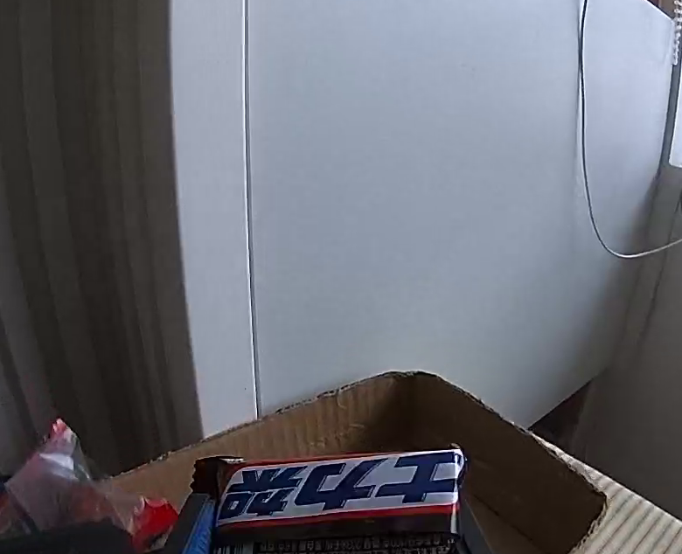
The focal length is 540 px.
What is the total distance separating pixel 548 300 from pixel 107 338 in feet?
1.323

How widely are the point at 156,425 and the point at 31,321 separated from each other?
11.4cm

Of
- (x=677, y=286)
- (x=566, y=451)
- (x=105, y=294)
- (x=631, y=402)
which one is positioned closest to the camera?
(x=105, y=294)

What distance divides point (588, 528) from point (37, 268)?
36.7 centimetres

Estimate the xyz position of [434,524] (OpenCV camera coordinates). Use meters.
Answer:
(0.018, 0.045, 0.091)

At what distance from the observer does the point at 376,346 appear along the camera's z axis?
1.162 feet

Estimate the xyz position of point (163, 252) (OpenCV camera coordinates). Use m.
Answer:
(-0.083, -0.013, 0.245)

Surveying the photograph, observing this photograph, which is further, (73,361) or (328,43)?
(73,361)

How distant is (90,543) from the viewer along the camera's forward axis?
123 millimetres

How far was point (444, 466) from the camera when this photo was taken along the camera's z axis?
0.332 feet

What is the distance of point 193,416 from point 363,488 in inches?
7.52

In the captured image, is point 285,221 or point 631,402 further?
point 631,402

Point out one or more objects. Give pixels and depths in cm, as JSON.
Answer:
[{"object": "bar", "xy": [341, 499], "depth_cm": 9.8}]

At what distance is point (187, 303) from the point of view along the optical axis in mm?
238

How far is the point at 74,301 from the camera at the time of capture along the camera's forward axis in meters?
0.335

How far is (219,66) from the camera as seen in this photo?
21.4 cm

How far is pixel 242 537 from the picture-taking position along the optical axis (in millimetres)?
98

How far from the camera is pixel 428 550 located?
9.1cm
